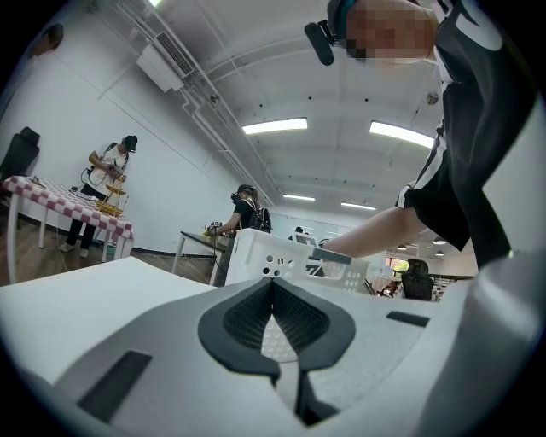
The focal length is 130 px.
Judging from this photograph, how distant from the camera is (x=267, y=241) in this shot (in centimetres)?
14.6

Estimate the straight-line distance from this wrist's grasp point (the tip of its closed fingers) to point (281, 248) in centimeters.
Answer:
4.2

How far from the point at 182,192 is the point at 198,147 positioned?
1.110 meters

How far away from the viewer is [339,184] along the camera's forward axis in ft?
14.455

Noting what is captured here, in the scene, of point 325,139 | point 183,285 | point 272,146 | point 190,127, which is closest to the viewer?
point 183,285

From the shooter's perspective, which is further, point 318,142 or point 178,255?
point 318,142

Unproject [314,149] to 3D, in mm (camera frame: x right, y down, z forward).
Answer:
(1115, -1823, 3227)

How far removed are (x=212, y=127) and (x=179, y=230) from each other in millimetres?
2333

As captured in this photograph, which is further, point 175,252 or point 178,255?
point 175,252

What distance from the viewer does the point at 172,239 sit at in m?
2.404

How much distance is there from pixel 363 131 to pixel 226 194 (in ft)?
12.890

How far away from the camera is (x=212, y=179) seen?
3184 millimetres

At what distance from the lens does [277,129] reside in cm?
193.0

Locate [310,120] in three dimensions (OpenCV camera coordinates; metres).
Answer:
(0.810, -2.079, 2.376)

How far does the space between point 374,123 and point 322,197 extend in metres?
4.352

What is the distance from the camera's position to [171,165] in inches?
81.50

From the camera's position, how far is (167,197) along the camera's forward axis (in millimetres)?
2170

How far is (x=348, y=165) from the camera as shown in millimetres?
3368

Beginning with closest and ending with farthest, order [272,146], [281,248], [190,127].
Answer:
[281,248] < [190,127] < [272,146]

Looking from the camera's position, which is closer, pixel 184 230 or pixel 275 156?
pixel 184 230

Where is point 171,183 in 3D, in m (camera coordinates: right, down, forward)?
(-2.080, -0.657, 2.194)

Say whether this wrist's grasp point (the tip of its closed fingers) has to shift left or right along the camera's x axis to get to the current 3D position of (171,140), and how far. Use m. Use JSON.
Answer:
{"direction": "left", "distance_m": 2.016}

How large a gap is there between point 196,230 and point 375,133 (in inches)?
189.05

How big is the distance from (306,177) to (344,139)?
7.016ft

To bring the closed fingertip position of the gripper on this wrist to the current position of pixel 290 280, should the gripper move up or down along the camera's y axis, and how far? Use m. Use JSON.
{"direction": "down", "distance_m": 0.032}

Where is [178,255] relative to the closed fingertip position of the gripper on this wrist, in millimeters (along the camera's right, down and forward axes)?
(-1312, 492, 1385)

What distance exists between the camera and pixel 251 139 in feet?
11.151
